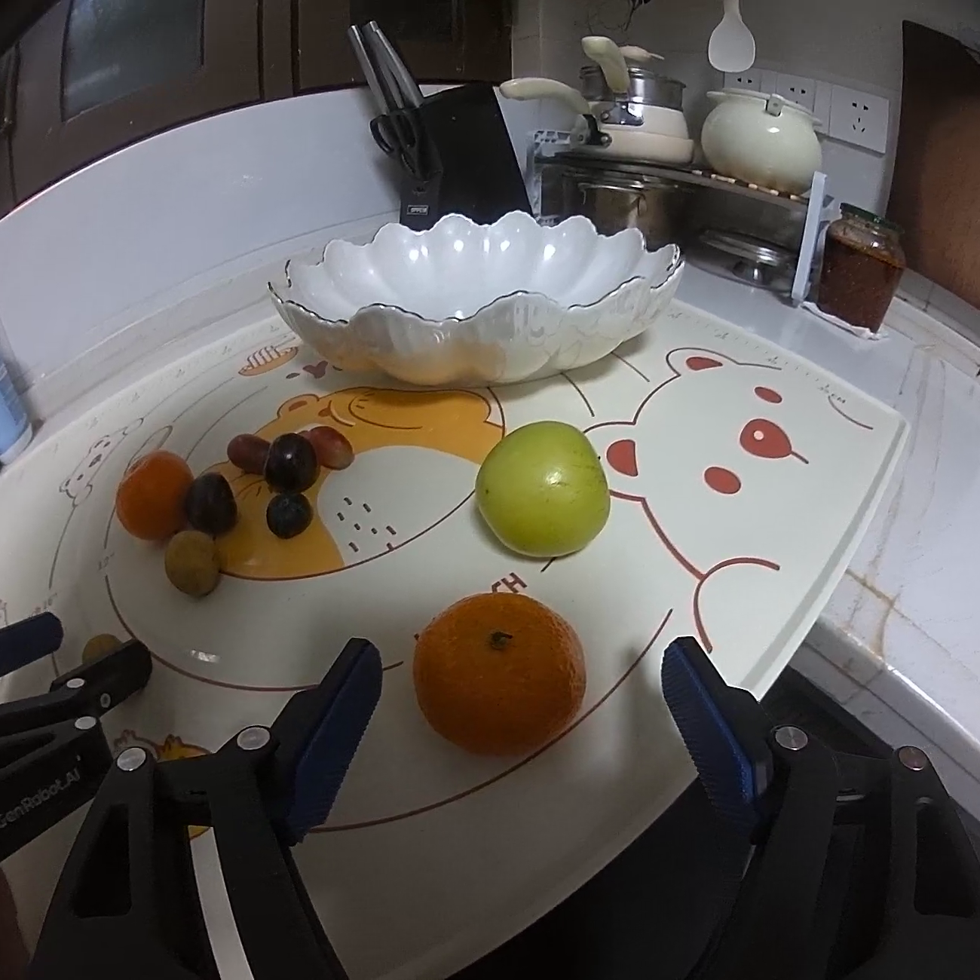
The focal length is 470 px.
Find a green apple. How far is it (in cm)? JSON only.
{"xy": [543, 488], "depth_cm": 15.1}
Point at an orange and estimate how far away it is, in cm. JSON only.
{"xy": [499, 672], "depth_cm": 10.8}
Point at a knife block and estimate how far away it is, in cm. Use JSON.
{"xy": [457, 155], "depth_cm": 39.2}
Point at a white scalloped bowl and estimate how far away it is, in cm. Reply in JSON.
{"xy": [589, 317], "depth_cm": 20.9}
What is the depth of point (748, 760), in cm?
6.4
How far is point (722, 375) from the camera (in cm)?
29.0
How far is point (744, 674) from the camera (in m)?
0.140
